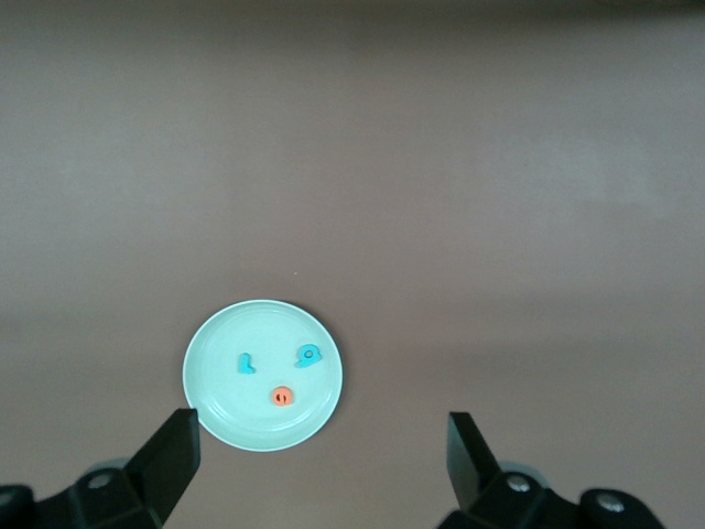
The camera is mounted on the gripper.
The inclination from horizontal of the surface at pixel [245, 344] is 2 degrees.
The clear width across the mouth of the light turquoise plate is 7.4 inches.
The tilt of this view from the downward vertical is 6 degrees.
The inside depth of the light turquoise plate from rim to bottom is 0.7 inches.
